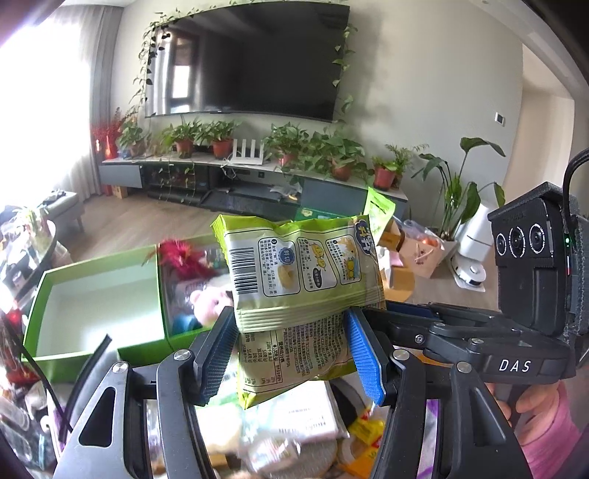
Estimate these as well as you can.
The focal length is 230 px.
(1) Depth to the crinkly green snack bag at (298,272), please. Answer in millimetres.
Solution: I'd estimate 108 mm.
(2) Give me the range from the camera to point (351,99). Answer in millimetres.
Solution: Approximately 1149 mm.
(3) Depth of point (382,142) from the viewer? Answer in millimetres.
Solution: The camera is 1352 mm from point (382,142).
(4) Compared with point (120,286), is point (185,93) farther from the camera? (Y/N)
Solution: Y
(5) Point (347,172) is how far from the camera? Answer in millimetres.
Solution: The camera is 1289 mm from point (347,172).
